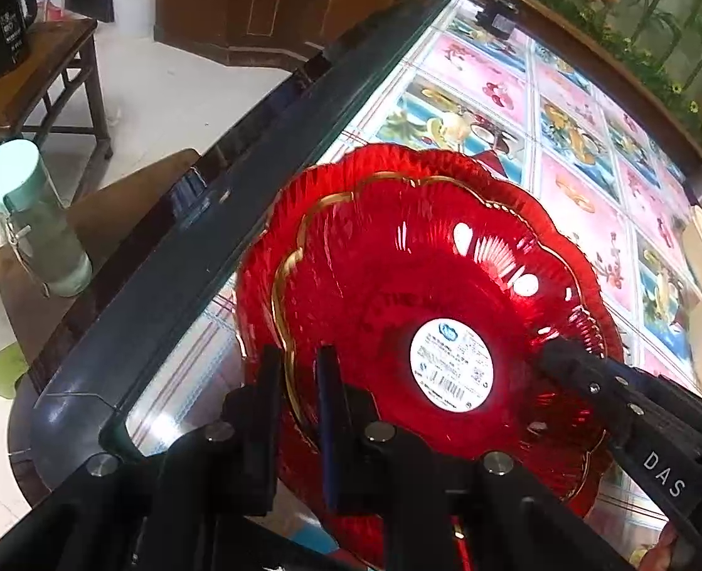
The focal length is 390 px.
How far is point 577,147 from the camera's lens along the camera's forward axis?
0.38 meters

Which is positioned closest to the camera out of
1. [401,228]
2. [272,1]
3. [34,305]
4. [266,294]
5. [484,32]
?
[266,294]

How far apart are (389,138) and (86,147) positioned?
1.17m

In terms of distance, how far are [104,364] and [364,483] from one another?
12.7 centimetres

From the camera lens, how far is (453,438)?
0.556ft

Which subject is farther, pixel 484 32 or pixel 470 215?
pixel 484 32

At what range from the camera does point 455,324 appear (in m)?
0.20

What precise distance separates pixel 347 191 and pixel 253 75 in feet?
4.94

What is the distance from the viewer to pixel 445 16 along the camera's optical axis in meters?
0.45

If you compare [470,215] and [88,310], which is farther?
[470,215]

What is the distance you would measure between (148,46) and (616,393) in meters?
1.89

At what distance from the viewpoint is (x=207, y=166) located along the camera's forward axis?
213 mm

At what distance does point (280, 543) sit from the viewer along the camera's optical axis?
0.13 meters

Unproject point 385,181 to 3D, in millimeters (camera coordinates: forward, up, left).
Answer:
(184, 51, -18)

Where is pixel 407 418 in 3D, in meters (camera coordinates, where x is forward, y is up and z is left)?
(0.167, -0.060, -0.027)

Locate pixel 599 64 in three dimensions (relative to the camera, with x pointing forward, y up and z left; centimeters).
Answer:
(99.1, 73.5, -91.5)

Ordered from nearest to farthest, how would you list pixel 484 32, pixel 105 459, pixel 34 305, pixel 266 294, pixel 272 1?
pixel 105 459
pixel 266 294
pixel 34 305
pixel 484 32
pixel 272 1

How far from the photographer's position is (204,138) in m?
1.16

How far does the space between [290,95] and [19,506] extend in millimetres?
997

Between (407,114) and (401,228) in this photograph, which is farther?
(407,114)

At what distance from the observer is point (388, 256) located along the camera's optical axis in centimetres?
18.7

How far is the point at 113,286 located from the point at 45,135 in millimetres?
756

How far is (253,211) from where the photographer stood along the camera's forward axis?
19.9 cm
